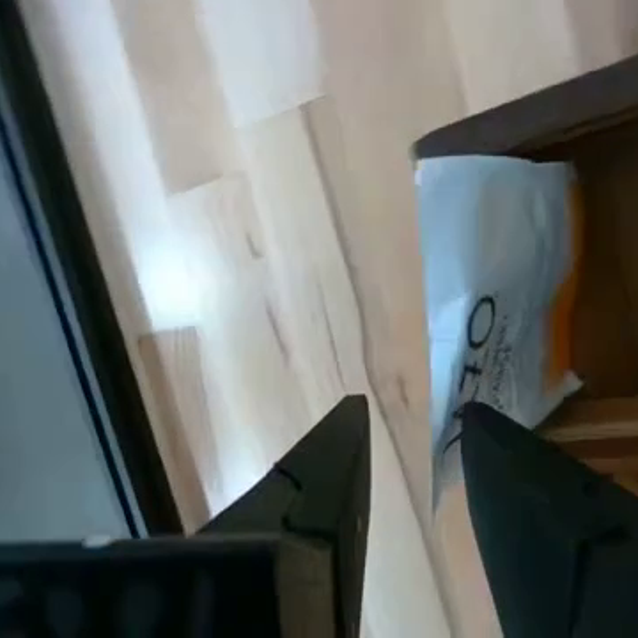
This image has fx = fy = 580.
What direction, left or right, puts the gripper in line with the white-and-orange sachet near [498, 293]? Right.
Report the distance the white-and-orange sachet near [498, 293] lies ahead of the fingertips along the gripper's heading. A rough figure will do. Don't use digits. Two centimetres.
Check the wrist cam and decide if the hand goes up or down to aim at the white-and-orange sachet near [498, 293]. Up.
